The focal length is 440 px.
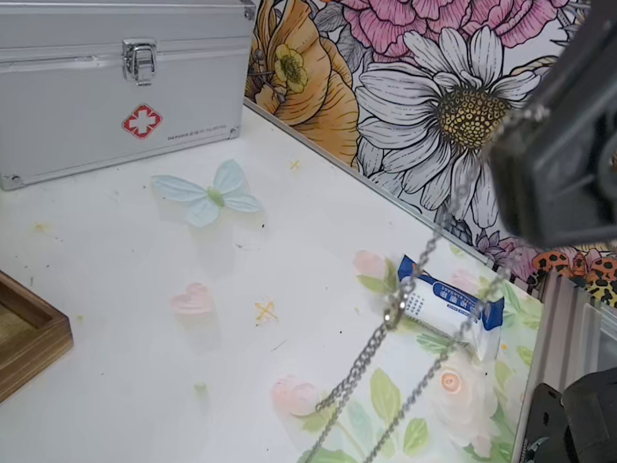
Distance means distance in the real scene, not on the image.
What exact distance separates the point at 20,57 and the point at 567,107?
0.460 metres

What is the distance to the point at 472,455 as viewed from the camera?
1.284 ft

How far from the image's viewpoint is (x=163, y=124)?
1.805 ft

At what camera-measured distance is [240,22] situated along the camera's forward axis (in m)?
0.526

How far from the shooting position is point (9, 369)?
35.4 centimetres

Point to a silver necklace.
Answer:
(387, 324)

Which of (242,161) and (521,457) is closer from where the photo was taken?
(521,457)

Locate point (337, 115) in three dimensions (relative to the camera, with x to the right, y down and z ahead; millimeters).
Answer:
(50, -165, 705)

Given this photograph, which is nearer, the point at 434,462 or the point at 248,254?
the point at 434,462

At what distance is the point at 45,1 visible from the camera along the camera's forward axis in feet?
1.370

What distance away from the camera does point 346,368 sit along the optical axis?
433mm

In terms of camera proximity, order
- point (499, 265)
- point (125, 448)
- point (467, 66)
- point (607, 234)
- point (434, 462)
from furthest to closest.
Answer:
point (499, 265) > point (467, 66) > point (434, 462) > point (125, 448) > point (607, 234)

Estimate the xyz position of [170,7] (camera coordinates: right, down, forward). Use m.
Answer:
(-0.120, -0.193, 0.475)

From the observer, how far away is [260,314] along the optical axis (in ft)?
1.493

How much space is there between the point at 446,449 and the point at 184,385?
240 mm

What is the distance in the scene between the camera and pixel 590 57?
0.209 feet

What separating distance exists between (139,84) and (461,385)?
1.415 feet

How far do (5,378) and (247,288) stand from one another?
0.627 ft
